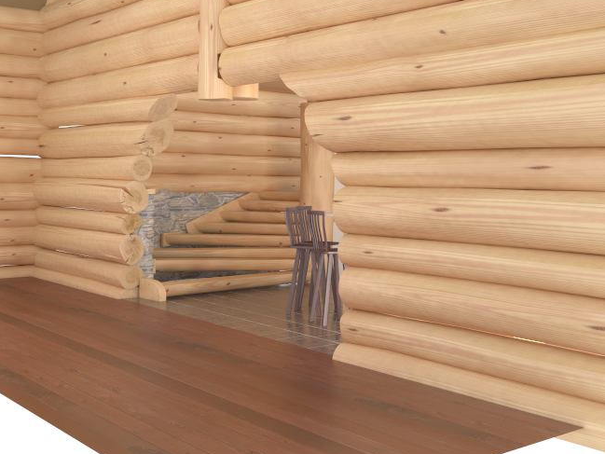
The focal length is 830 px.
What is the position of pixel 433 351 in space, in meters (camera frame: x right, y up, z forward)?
(1.10, -1.04, 6.99)

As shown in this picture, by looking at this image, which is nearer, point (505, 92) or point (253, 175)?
point (505, 92)

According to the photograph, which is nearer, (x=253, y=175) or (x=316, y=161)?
(x=316, y=161)

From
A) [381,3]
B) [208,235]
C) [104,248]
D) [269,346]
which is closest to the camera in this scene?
[381,3]

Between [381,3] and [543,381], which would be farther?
[381,3]

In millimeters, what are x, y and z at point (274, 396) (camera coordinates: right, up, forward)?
(-218, -1314, 6478)

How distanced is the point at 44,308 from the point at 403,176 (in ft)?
17.8

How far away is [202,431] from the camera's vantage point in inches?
220

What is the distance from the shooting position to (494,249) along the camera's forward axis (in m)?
6.56

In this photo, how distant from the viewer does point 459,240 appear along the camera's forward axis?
22.5ft

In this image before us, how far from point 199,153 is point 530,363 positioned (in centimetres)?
832

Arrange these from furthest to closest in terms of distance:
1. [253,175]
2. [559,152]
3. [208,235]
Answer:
[253,175]
[208,235]
[559,152]

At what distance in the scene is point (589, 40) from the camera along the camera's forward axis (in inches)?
229

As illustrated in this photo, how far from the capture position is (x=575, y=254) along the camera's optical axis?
6.06 metres

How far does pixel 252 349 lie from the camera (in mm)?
8217

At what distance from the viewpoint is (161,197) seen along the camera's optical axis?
1306cm

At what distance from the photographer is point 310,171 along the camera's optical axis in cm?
1327

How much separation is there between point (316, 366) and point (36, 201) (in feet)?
25.4

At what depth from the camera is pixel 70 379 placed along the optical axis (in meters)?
6.87

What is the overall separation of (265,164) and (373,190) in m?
6.85

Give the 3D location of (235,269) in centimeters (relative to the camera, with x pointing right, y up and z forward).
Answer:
(-103, -65, 1266)

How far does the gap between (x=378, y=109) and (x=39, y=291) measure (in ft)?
22.0

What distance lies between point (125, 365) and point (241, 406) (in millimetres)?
1674
